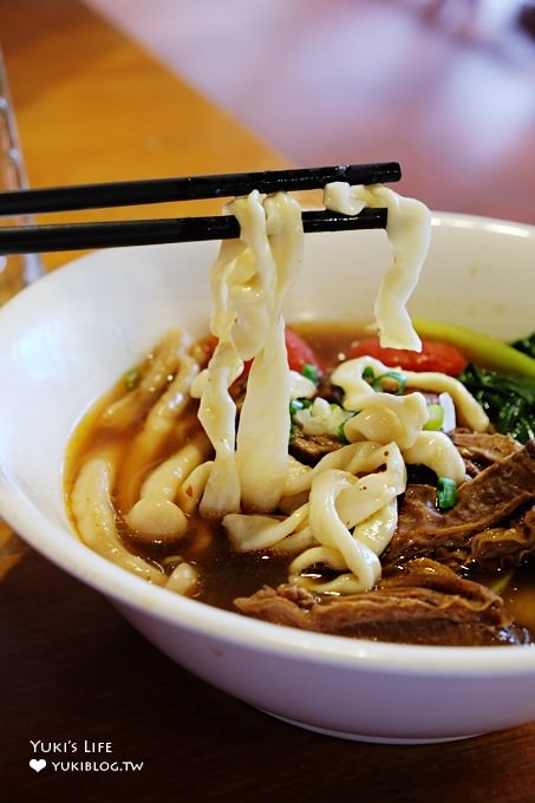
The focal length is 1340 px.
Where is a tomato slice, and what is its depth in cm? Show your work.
Pixel: (412, 358)
Edges: (348, 348), (467, 363)
Size in pixels = √((467 − 348)² + (363 − 348)²) = 120 px
Actual size ≈ 3.9 cm
Depth = focal length × actual size / size in pixels = 1340 × 3.9 / 120 = 43.5 cm
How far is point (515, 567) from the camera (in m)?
0.355
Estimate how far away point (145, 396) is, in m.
0.417
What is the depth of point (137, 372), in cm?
42.2
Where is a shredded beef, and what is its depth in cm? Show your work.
Pixel: (396, 611)
Edges: (235, 604), (526, 632)
Size in pixels = √((526 − 235)² + (632 − 604)²) = 292 px
Actual size ≈ 6.9 cm
Depth = focal length × actual size / size in pixels = 1340 × 6.9 / 292 = 31.7 cm
